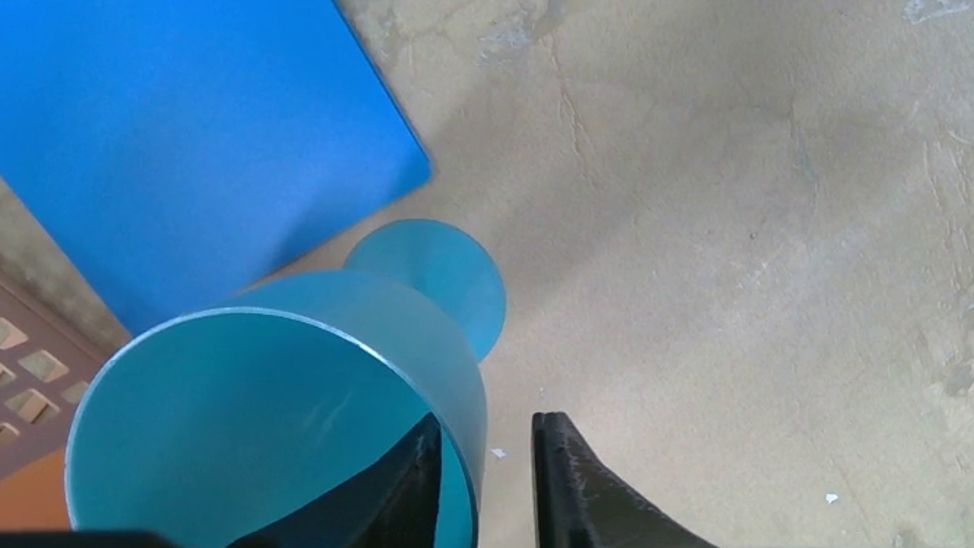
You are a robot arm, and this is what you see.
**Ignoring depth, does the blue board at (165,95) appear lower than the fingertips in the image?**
No.

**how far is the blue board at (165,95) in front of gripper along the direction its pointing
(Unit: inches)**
Around 6.0 inches.

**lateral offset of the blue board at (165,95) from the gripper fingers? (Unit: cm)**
Left: 14.0 centimeters.

